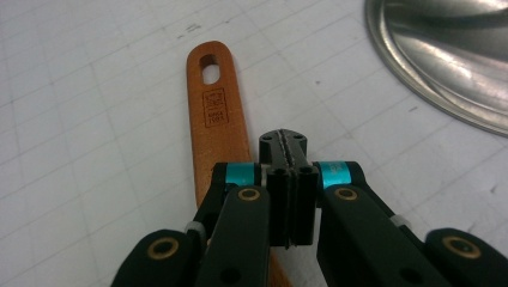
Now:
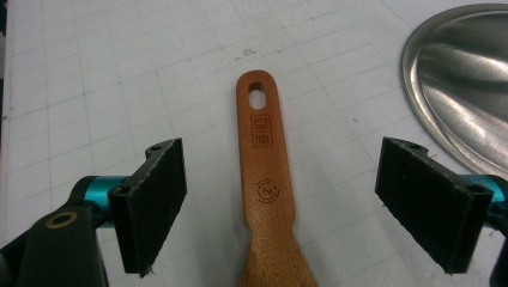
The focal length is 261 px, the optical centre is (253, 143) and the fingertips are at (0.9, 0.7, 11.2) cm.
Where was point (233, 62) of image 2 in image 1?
[176, 41]
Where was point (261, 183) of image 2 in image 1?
[215, 167]
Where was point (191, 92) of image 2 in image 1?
[131, 81]
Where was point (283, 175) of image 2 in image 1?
[241, 155]
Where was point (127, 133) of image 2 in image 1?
[60, 137]
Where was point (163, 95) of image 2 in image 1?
[100, 89]
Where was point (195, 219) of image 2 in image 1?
[139, 223]
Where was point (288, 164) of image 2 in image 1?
[247, 141]
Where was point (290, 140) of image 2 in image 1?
[250, 114]
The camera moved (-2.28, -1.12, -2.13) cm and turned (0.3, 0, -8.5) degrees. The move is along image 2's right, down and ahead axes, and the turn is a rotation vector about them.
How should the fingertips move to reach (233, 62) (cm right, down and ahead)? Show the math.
Match in image 1: (176, 41)
Lens distortion: small
Corrected for the turn = (176, 41) rotated by (-0.3, 0, 8.5) degrees = (192, 32)
Shift in x = 192 - 233 = -41 px
Pixels from centre = 192 - 253 = -61 px
Depth = (focal length * move right - pixels from centre * move ahead) / shift = (261 * (-2.28) - (-61) * (-2.13)) / (-41) = (-595.08 - 129.93) / (-41) = -725.01 / (-41) = 17.7 cm
Right of the camera = (x - centre x) * depth / focal length = (233 - 253) * 17.7 / 261 = -1.4 cm
Down from the camera = (y - centre y) * depth / focal length = (62 - 143) * 17.7 / 261 = -5.5 cm
Offset = (right, down, depth) - fingertips = (-1.4, -5.5, 17.7) - (0.9, 0.7, 11.2) = (-2.3, -6.2, 6.5) cm
Between the fingers? no
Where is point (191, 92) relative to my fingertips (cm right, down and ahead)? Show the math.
Match in image 1: (131, 81)
Lens distortion: small
Corrected for the turn = (131, 81) rotated by (-0.3, 0, 8.5) degrees = (142, 65)
Shift in x = 142 - 191 = -49 px
Pixels from centre = 142 - 253 = -111 px
Depth = (focal length * move right - pixels from centre * move ahead) / shift = (261 * (-2.28) - (-111) * (-2.13)) / (-49) = (-595.08 - 236.43) / (-49) = -831.51 / (-49) = 17.0 cm
Right of the camera = (x - centre x) * depth / focal length = (191 - 253) * 17.0 / 261 = -4.0 cm
Down from the camera = (y - centre y) * depth / focal length = (92 - 143) * 17.0 / 261 = -3.3 cm
Offset = (right, down, depth) - fingertips = (-4.0, -3.3, 17.0) - (0.9, 0.7, 11.2) = (-4.9, -4.0, 5.8) cm
Between the fingers? no
